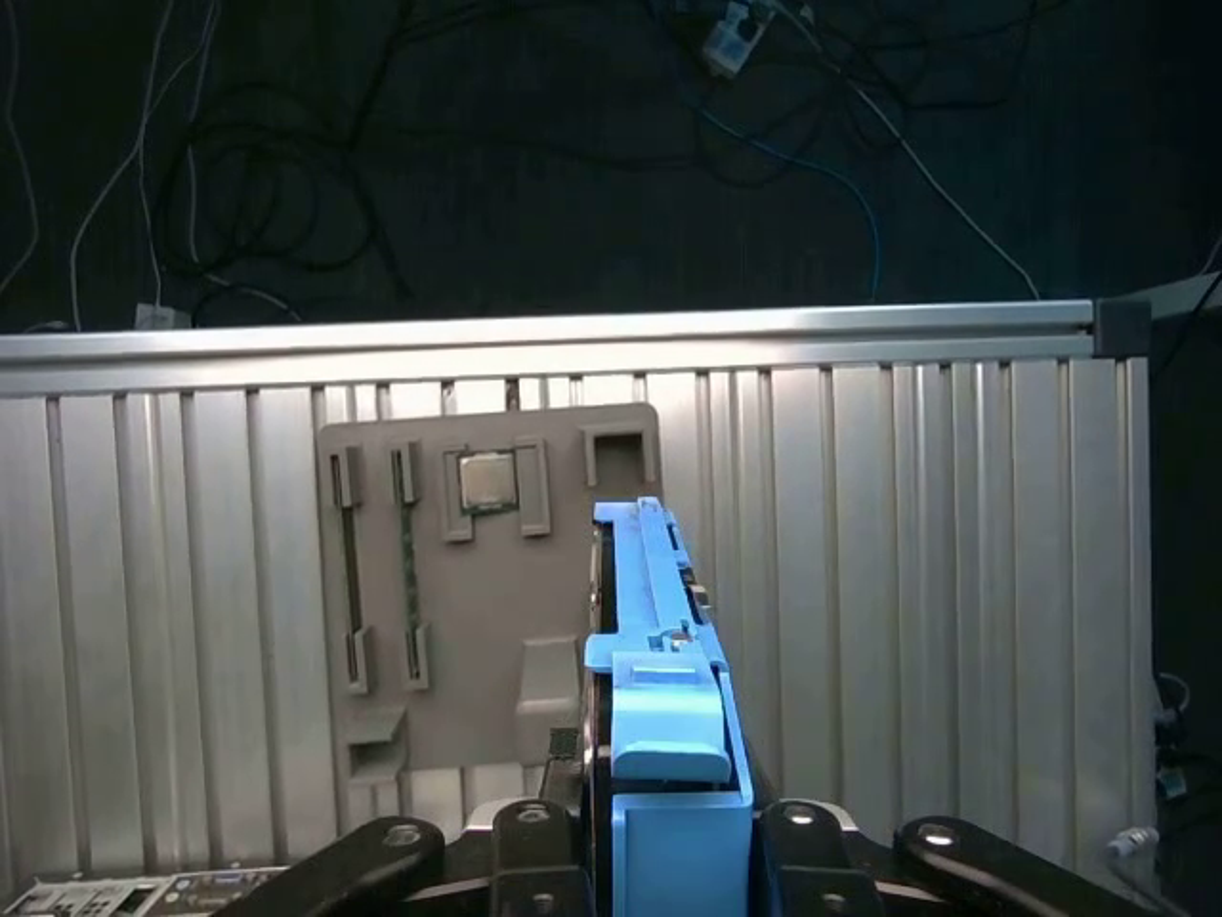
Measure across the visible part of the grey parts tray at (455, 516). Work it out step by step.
True span ≈ 21.6 cm
Opposite edges: (485, 416), (507, 761)
Apparent span = sqrt((507 - 485)^2 + (761 - 416)^2) = 346 px
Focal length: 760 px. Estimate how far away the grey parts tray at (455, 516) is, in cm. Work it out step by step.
Distance = focal length * true span / apparent span = 760 * 21.6 / 346 = 47.4 cm
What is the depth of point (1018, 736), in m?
0.498
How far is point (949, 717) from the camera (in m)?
0.494
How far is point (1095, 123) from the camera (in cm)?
134.5
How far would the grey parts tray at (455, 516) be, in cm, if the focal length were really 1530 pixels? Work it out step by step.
Distance = focal length * true span / apparent span = 1530 * 21.6 / 346 = 95.5 cm
